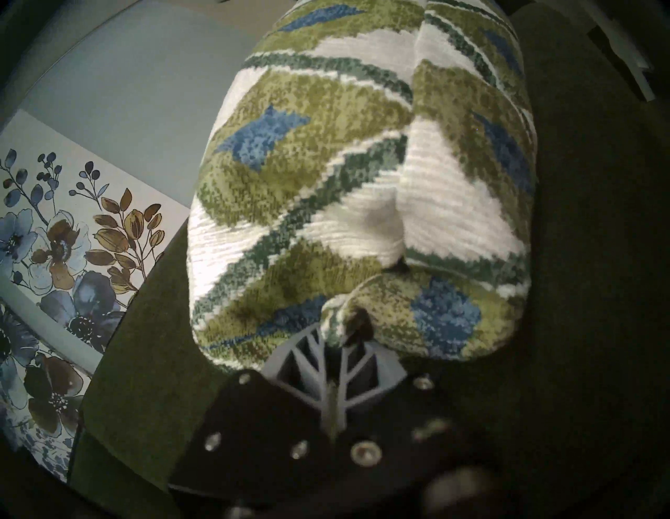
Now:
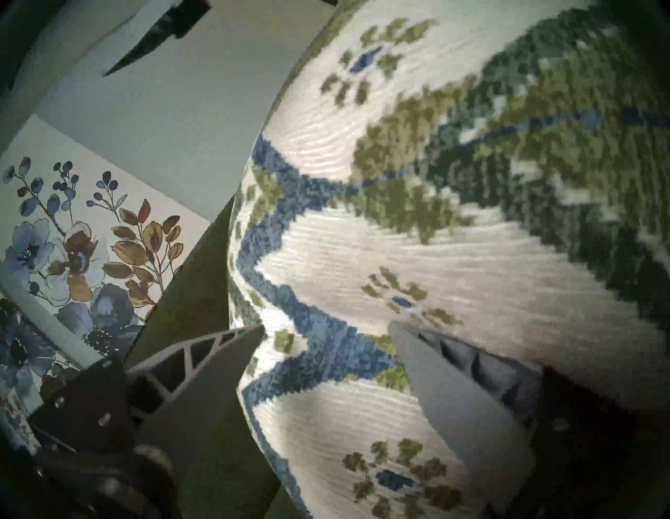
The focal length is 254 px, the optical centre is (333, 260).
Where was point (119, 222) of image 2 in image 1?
[101, 211]
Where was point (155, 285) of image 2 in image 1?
[137, 272]
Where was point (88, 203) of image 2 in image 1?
[71, 193]
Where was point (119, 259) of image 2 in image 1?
[101, 247]
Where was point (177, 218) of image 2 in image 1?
[158, 206]
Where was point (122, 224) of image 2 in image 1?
[104, 212]
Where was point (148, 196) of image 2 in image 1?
[129, 185]
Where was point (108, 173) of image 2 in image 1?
[91, 163]
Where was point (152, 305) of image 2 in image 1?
[134, 291]
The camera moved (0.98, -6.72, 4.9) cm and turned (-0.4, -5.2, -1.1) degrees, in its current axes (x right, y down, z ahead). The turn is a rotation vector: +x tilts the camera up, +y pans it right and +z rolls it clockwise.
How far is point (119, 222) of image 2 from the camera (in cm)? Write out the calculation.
Match in image 1: (101, 211)
Lens distortion: too large to triangulate
Estimated depth ≈ 84.2 cm
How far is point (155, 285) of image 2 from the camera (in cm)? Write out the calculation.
Match in image 1: (137, 272)
Lens distortion: too large to triangulate
Estimated depth ≈ 84.1 cm
